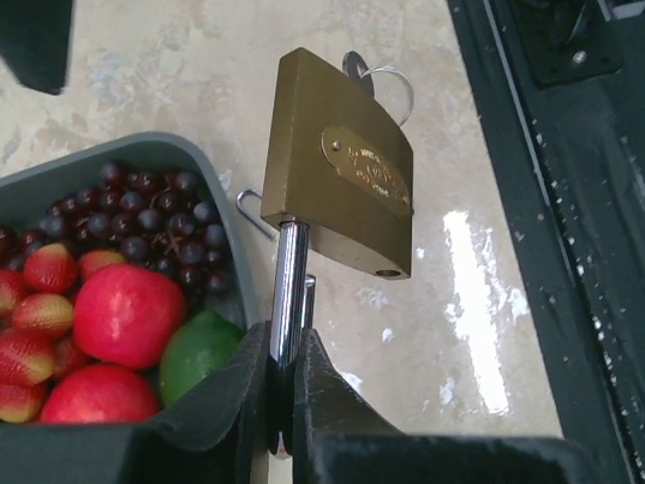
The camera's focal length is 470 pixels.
What distance is point (273, 133) from the camera at (centimetres)? Tell me briefly.
The camera is 12.9 centimetres from point (273, 133).
how far away is point (356, 213) from the camera in this shot
Measure in centimetres. Tell me briefly.
About 13.6 centimetres.
Can you tell how far point (138, 251) is from the camera (centimetres)? Tell me briefly.
Maybe 34.3 centimetres.
Guess how far point (408, 447) is from the lens. Measure in centimetres. Tell me briefly.
Around 3.6 centimetres.
